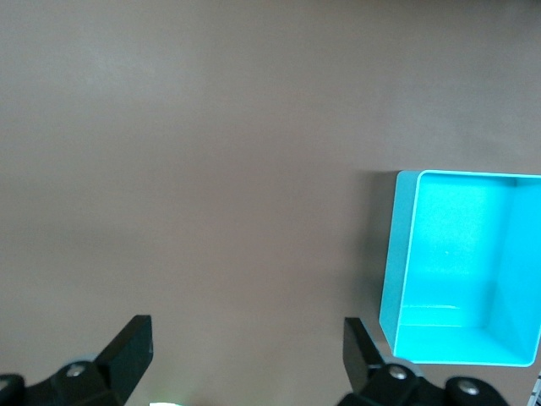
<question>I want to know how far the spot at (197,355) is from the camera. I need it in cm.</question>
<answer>around 63.8 centimetres</answer>
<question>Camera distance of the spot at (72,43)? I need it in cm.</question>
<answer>around 52.0 centimetres</answer>
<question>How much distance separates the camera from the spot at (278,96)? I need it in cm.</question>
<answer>around 54.4 centimetres</answer>
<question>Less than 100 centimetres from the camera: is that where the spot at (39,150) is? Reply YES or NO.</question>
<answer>YES</answer>
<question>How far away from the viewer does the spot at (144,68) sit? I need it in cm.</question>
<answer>around 53.0 centimetres</answer>
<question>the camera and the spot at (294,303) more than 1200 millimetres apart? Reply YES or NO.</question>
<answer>NO</answer>
